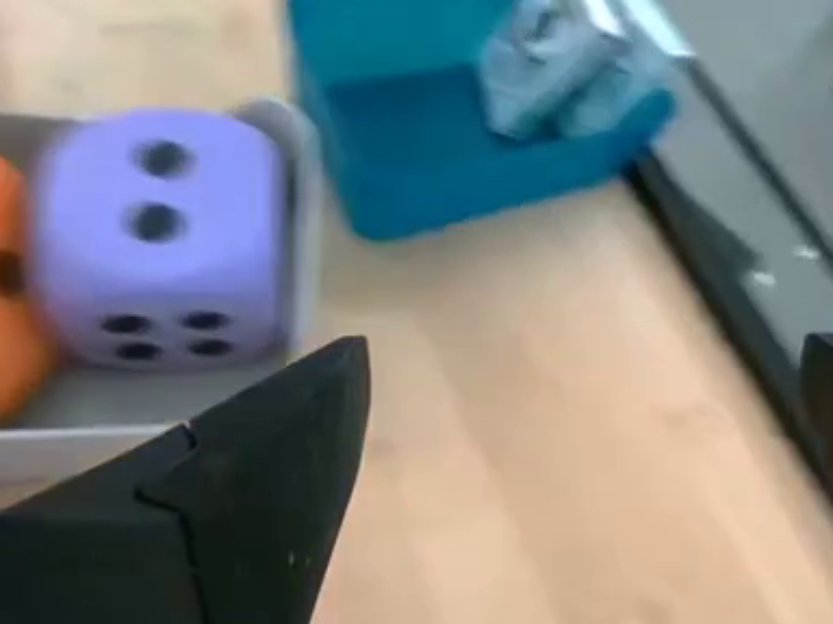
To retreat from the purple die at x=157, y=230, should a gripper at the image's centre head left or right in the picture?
right
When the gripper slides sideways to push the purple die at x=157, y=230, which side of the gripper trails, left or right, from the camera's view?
right
